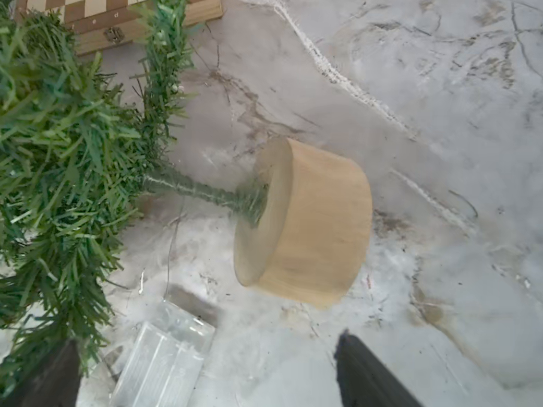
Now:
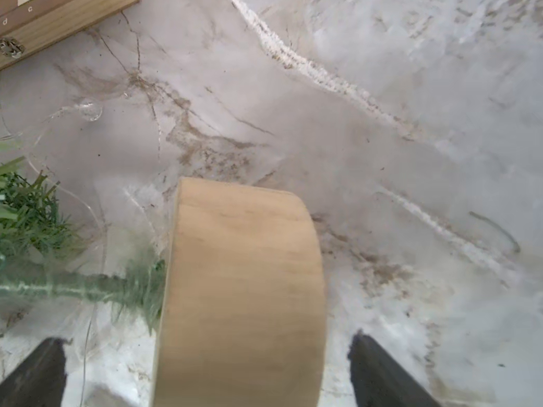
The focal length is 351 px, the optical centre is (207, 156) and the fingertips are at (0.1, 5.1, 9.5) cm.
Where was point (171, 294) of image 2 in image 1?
[291, 191]
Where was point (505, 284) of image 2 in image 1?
[467, 235]
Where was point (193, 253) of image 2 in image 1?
[302, 173]
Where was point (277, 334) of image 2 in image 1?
[346, 224]
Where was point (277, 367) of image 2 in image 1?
[343, 241]
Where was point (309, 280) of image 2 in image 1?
[364, 200]
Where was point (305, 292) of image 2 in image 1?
[362, 205]
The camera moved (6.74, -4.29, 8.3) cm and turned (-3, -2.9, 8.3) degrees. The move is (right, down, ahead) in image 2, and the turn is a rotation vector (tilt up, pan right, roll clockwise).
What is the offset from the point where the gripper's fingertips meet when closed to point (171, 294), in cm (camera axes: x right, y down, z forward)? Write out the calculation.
In image 1: (291, 191)
Lens distortion: small
Without the rotation = (291, 191) rotated by (3, 2.9, -8.3) degrees = (313, 159)
Shift in x = 313 - 171 = 142 px
Pixels from centre = 313 - 207 = 106 px
Depth = (focal length * move right - pixels from centre * move ahead) / shift = (351 * 6.74 - 106 * 8.3) / 142 = (2365.74 - 879.8) / 142 = 1485.94 / 142 = 10.5 cm
Right of the camera ~ -1.1 cm
Down from the camera ~ 3.9 cm
Offset = (right, down, depth) - fingertips = (-1.1, 3.9, 10.5) - (0.1, 5.1, 9.5) = (-1.2, -1.2, 1.0) cm
Between the fingers? maybe
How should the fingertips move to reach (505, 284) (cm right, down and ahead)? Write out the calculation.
In image 1: (467, 235)
Lens distortion: small
Without the rotation = (467, 235) rotated by (3, 2.9, -8.3) degrees = (501, 178)
Shift in y = 178 - 284 = -106 px
Pixels from centre = 178 - 156 = 22 px
Depth = (focal length * move down - pixels from centre * move ahead) / shift = (351 * (-4.29) - 22 * 8.3) / (-106) = (-1505.79 - 182.6) / (-106) = -1688.39 / (-106) = 15.9 cm
Right of the camera ~ 13.5 cm
Down from the camera ~ 5.4 cm
Offset = (right, down, depth) - fingertips = (13.5, 5.4, 15.9) - (0.1, 5.1, 9.5) = (13.4, 0.3, 6.4) cm
Between the fingers? no
